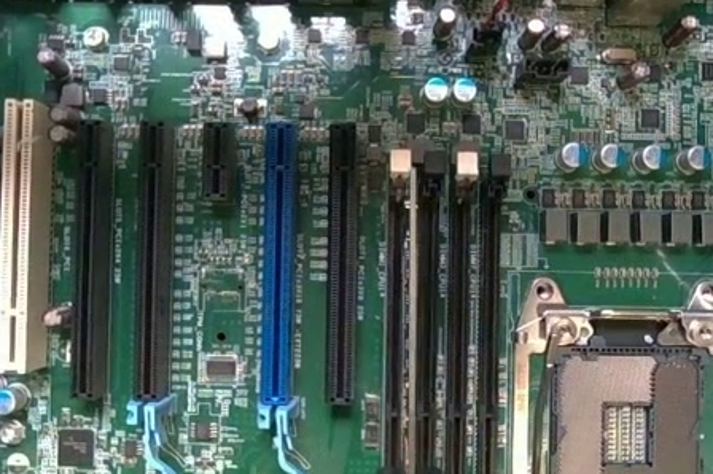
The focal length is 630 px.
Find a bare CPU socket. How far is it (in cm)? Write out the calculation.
Position in the image: (632, 423)
Opposite edges: (551, 435), (698, 437)
Span in pixels = √((698 − 551)² + (437 − 435)²) = 147 px
Real span ≈ 4.9 cm
Depth = focal length × real span / span in pixels = 630 × 4.9 / 147 = 21.0 cm
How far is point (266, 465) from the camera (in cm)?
20.8
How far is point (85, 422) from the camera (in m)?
0.208
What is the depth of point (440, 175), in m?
0.195
